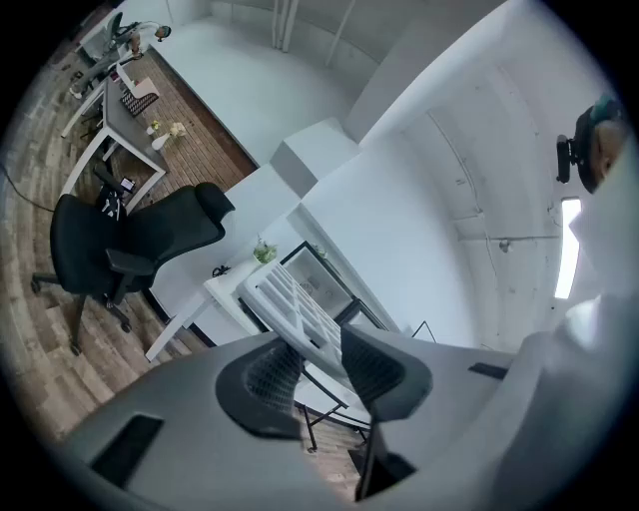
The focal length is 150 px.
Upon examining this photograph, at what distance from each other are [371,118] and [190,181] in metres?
1.531

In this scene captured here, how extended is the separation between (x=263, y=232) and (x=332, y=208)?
557 mm

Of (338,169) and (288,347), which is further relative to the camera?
(338,169)

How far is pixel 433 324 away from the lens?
4.664 feet

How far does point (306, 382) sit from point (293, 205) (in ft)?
4.253

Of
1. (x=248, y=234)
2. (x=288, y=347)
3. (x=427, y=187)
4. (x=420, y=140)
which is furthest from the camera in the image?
(x=427, y=187)

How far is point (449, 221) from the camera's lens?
58.47 inches

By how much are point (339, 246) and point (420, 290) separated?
40.00 inches

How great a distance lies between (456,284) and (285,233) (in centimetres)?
214.9

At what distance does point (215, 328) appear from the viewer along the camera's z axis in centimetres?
101.0

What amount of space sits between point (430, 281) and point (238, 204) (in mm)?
1946

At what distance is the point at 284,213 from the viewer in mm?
1035

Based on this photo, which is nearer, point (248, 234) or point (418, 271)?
point (248, 234)

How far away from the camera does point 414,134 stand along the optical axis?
114.6cm

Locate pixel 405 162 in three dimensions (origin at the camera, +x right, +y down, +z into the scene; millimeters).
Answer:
(905, -967, 1321)

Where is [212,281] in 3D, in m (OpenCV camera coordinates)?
(-0.500, 0.133, 0.605)

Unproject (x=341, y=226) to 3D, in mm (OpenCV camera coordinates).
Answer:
(172, -216, 1163)

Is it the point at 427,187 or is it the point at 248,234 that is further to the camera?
the point at 427,187

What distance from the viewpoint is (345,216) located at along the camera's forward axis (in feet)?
3.835

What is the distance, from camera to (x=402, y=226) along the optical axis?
1303 millimetres

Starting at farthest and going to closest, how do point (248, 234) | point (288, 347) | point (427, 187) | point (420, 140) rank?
1. point (427, 187)
2. point (420, 140)
3. point (248, 234)
4. point (288, 347)

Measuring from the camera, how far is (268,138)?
102.1cm

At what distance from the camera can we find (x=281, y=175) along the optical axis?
3.443 ft
